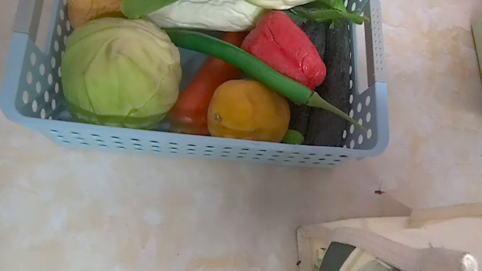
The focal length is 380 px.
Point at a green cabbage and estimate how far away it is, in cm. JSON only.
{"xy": [121, 59], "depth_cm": 28.1}
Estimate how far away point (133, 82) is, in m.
0.287
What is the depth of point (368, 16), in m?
0.357
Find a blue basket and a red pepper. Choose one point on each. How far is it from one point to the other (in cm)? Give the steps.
Blue basket: pixel (30, 95), depth ≈ 28.8 cm
Red pepper: pixel (277, 42), depth ≈ 33.4 cm
Gap in the image plane ≈ 19.3 cm
Depth gap = 33.4 − 28.8 = 4.6 cm
Distance = √(gap in the image plane² + depth gap²) = √(19.3² + 4.6²) = 19.8 cm
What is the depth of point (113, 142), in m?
0.312
